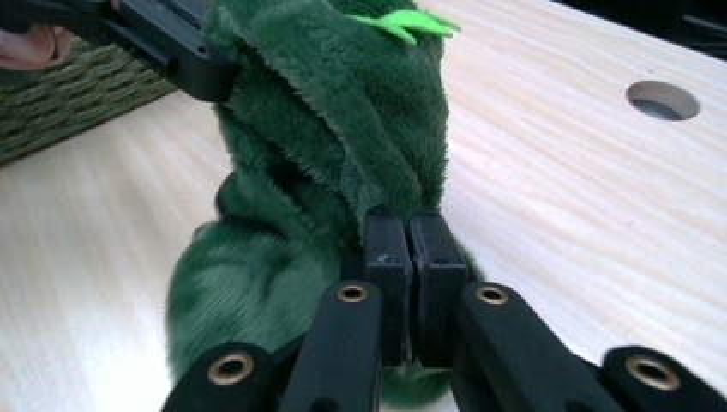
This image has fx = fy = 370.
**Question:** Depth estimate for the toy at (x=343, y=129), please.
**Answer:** 9.4 cm

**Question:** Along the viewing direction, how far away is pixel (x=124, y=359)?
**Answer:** 19.2 cm

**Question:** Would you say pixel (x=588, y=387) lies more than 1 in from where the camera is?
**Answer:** yes

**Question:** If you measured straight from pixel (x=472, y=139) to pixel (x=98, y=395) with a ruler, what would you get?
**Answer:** 27.0 cm

